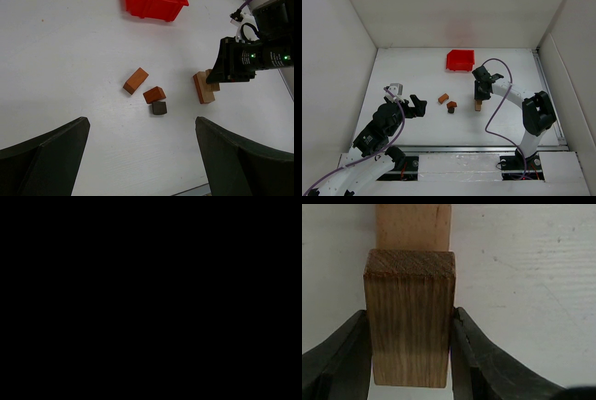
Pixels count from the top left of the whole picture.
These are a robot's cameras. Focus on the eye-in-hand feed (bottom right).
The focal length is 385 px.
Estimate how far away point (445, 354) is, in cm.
14.6
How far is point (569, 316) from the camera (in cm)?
20.2
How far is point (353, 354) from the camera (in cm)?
10.9
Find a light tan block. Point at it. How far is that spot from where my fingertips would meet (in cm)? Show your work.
Where the fingertips would meet: at (411, 314), depth ≈ 14.9 cm
Light tan block: at (414, 221), depth ≈ 15.0 cm
Forward = object depth - fingertip depth = 15.0 - 14.9 = 0.1 cm
Right of the fingertips ≈ 0.1 cm
Down from the fingertips ≈ -3.6 cm
Straight-line distance = √(forward² + right² + down²) = √(0.1² + 0.1² + (-3.6)²) = 3.6 cm
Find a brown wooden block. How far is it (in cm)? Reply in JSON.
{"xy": [410, 311], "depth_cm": 13.5}
